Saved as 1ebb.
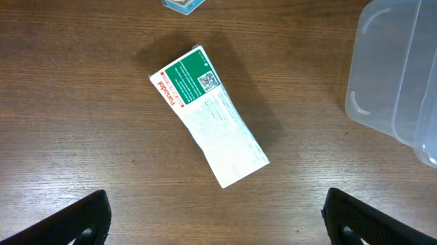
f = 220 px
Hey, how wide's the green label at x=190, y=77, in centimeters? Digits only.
3.4
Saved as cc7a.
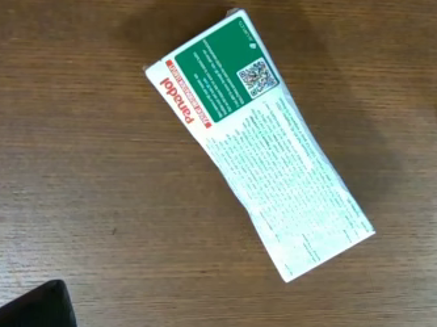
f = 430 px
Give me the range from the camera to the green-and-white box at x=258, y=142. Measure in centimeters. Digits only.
19.1
